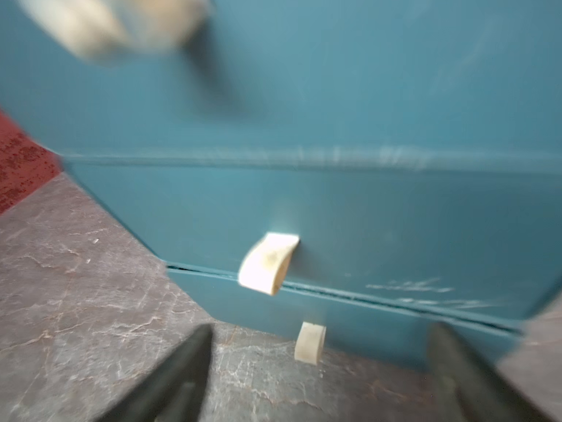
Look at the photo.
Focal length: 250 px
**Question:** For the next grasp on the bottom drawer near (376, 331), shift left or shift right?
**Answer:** right

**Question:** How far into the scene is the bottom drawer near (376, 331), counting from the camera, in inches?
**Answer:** 5.1

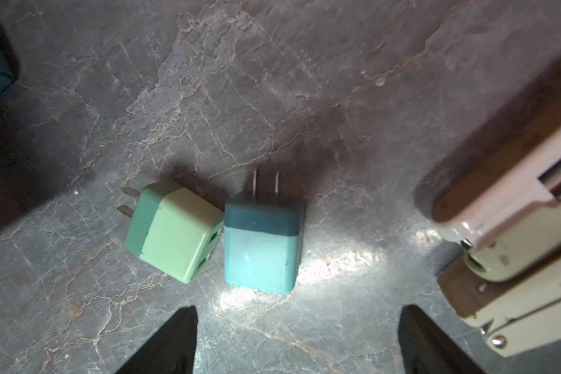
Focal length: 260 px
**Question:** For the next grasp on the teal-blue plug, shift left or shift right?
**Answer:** left

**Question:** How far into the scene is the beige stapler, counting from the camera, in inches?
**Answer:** 4.4

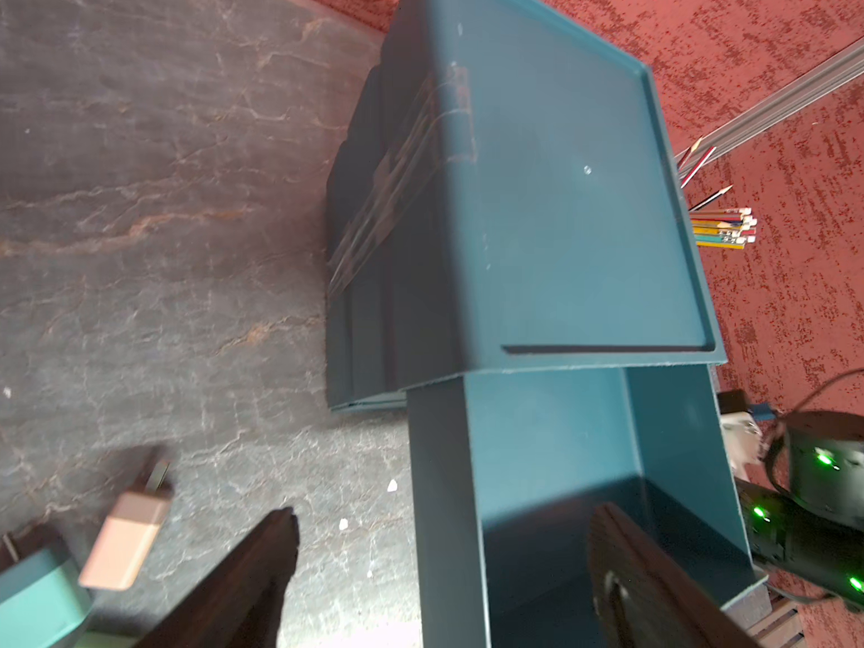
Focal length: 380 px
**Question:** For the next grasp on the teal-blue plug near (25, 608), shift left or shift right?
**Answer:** left

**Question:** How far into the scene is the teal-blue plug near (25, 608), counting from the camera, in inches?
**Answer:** 7.8

